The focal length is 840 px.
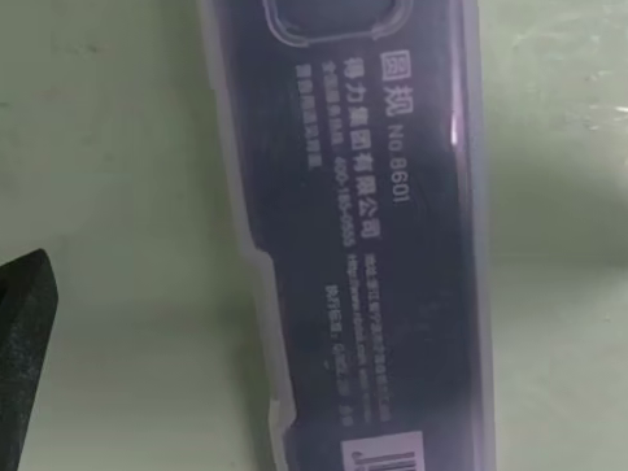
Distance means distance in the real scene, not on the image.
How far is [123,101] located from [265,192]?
2.7cm

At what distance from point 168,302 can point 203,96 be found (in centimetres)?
3.4

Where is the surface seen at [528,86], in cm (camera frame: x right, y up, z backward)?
(3.2, 2.2, -12.8)

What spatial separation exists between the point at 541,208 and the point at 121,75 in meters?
0.07

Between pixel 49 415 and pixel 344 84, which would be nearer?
pixel 344 84

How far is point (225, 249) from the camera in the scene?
0.440ft

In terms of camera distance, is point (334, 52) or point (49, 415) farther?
point (49, 415)

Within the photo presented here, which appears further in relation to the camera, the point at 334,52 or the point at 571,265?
the point at 571,265

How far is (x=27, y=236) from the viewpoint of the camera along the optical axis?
132mm

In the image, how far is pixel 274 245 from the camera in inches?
4.69

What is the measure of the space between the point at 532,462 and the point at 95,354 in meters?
0.08

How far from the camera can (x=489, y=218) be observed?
0.442 ft

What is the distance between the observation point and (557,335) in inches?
5.60

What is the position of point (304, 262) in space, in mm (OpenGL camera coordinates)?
(-1, -4, -120)

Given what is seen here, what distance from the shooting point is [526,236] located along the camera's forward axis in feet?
0.45

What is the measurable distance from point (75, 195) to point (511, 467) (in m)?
0.09

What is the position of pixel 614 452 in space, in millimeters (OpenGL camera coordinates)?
(55, -40, -151)

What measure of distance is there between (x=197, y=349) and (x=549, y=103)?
0.224 ft

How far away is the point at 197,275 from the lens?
13.5 centimetres

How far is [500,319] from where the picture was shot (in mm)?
141

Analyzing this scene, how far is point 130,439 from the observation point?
14.5 centimetres
